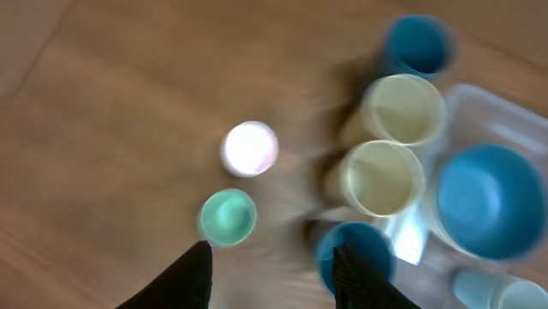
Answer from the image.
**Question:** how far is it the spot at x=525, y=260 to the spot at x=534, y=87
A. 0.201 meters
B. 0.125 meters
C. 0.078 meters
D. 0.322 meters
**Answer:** D.

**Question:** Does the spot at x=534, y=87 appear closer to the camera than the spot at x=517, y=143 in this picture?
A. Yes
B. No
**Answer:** B.

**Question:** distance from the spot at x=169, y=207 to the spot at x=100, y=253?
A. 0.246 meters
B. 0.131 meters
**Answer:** B.

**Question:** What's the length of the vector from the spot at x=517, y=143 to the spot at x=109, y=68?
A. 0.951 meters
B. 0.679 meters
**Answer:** B.

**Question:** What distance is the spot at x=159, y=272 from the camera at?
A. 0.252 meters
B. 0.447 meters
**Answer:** B.

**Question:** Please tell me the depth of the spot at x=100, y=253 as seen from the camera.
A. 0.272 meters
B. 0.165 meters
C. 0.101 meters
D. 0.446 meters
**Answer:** D.

